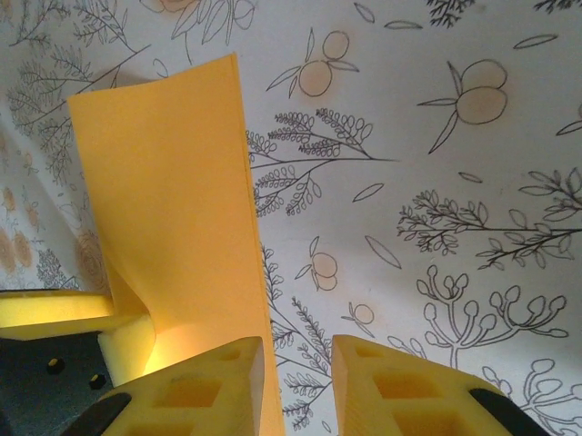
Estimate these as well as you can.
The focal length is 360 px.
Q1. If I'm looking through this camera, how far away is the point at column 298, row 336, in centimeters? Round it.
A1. 13 cm

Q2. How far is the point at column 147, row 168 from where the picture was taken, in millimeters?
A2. 158 mm

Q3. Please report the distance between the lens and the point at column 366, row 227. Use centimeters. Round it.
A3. 11 cm

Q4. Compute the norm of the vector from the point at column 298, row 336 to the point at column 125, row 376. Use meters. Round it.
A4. 0.08 m

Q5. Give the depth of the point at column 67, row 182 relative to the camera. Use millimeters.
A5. 211 mm

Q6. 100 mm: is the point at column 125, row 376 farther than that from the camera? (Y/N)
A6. Y

